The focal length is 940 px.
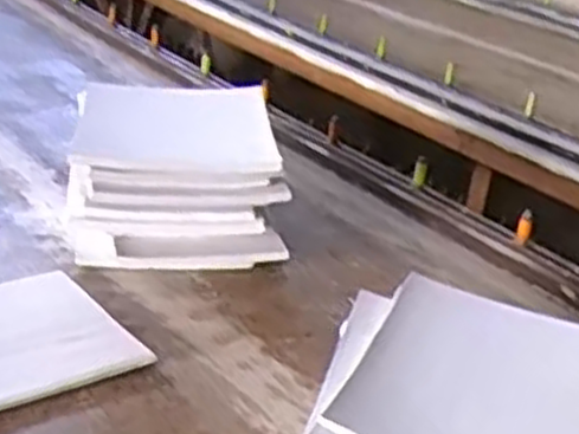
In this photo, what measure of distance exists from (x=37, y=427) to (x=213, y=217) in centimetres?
32.1

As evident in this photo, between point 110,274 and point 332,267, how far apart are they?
259 mm

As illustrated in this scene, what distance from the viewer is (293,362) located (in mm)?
953

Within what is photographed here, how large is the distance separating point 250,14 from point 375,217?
110.6 centimetres

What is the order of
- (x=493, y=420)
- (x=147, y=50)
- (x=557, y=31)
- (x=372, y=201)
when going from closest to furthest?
(x=493, y=420) → (x=372, y=201) → (x=147, y=50) → (x=557, y=31)

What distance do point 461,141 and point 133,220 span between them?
90.3cm

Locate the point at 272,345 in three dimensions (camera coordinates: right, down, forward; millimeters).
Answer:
(-17, 133, 966)

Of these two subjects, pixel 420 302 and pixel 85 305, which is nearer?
pixel 420 302

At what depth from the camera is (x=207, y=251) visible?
106.2 cm

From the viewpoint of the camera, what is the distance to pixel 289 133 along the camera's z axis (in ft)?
4.608

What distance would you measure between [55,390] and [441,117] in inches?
44.65

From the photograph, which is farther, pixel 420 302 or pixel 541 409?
pixel 420 302

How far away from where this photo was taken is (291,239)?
3.787 feet

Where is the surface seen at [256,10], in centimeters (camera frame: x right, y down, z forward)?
(-7.7, -47.4, 216.9)

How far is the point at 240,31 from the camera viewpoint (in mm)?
2286

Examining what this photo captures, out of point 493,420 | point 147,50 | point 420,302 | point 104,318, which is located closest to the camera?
point 493,420

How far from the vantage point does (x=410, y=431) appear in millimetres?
690

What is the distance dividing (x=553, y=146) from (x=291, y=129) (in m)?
0.444

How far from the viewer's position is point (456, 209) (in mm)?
1261

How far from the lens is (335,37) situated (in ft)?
7.095

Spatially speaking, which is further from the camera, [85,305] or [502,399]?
[85,305]

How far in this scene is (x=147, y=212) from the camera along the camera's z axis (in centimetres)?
101.0

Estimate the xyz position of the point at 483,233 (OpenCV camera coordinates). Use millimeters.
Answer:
(248, 22, 1226)
